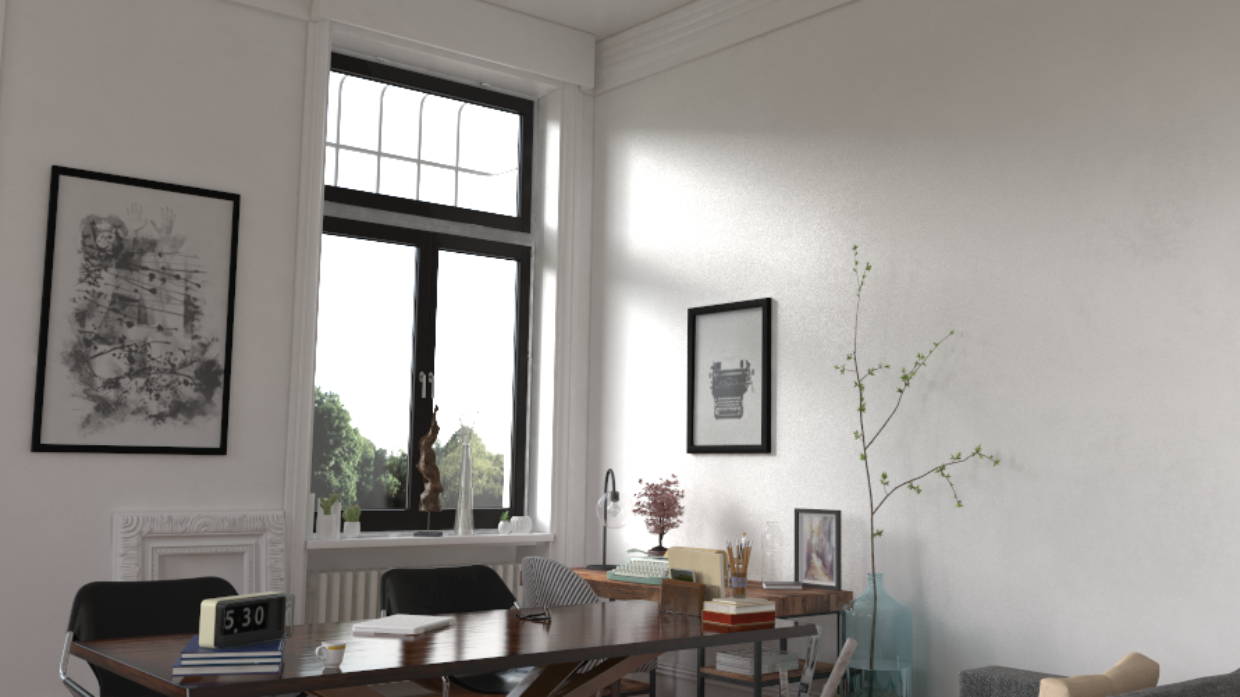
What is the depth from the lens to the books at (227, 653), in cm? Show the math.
Edge pixels: (184, 647), (282, 649)
True size parallel to the image plane ~ 26.7 cm
Size in the image = sqrt((282 - 184)**2 + (649 - 647)**2) = 98 px
Focal length ~ 1230 px
Distance from the camera = focal length * true size / size in the image = 1230 * 26.7 / 98 = 335.1 cm
